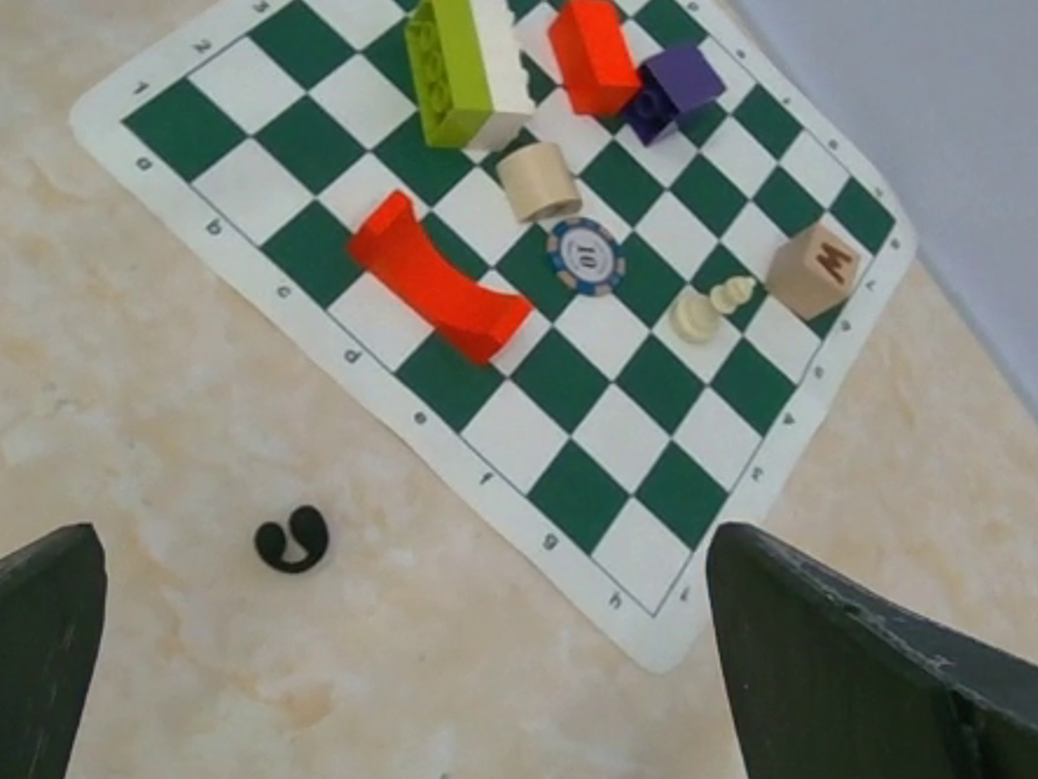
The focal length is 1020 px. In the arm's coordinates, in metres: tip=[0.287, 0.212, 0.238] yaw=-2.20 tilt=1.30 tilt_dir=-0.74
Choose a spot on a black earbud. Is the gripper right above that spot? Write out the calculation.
Black earbud: at (305, 525)
Where the gripper would land: (153, 715)
Error right in the image ≈ 0.046 m
Error up in the image ≈ 0.068 m
Image right, in the arm's axes = (cos(yaw), sin(yaw)) = (cos(-2.20), sin(-2.20)) = (-0.589, -0.808)
Image up, in the arm's axes = (-sin(yaw), cos(yaw)) = (0.808, -0.589)
Move = error right × image right + error up × image up = 0.046 × (-0.589, -0.808) + 0.068 × (0.808, -0.589) = (0.028, -0.077) m
Goal = tip + move = (0.287, 0.212) + (0.028, -0.077) = (0.315, 0.135) m
Length of the move = √(0.028² + (-0.077)²) = 0.082 m
Lined up (within 0.02 m)? 0.082 ≥ 0.02, so no
